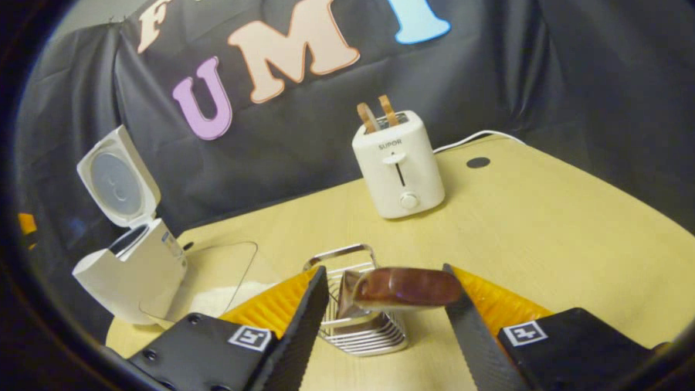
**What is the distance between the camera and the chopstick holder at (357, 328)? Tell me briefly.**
Estimated at 17.4 cm.

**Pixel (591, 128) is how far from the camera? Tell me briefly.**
It's about 43.8 cm away.

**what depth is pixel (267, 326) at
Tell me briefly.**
That's 9.0 cm.

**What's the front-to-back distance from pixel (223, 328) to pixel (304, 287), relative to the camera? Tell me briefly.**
Just about 5.2 cm.

